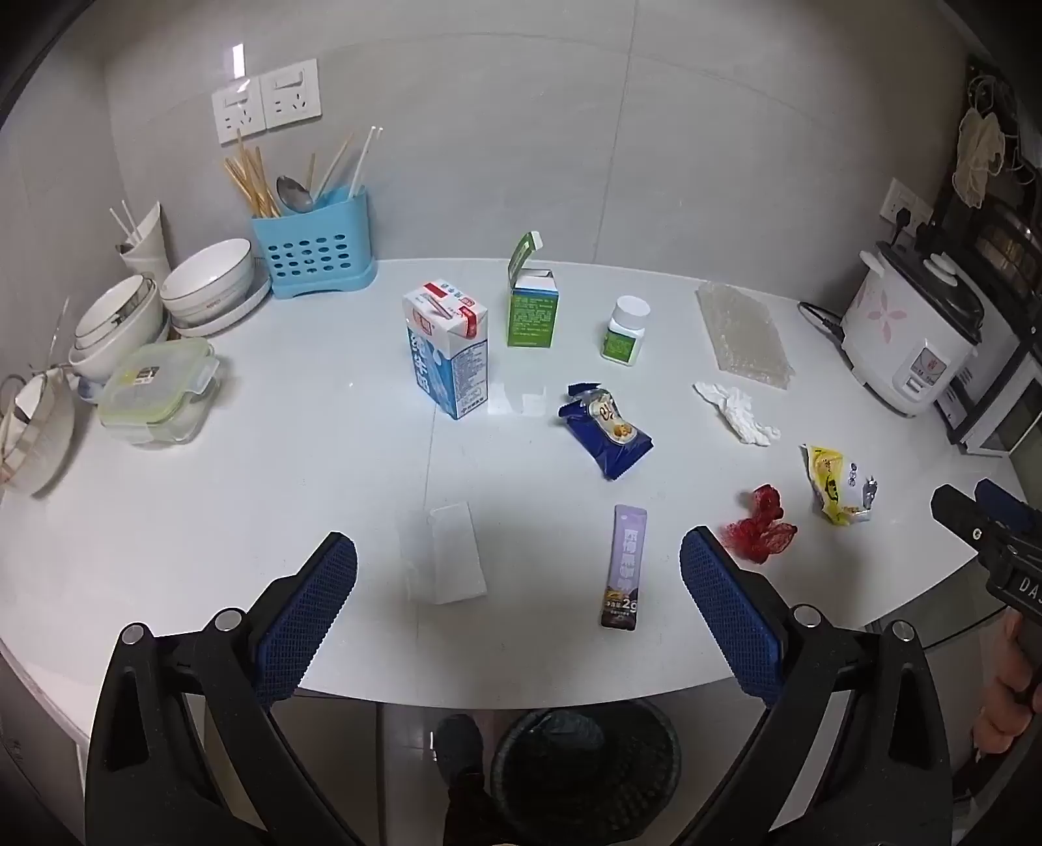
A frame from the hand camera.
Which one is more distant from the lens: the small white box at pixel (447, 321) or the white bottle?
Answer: white bottle
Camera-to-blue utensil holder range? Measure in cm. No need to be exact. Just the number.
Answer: 43
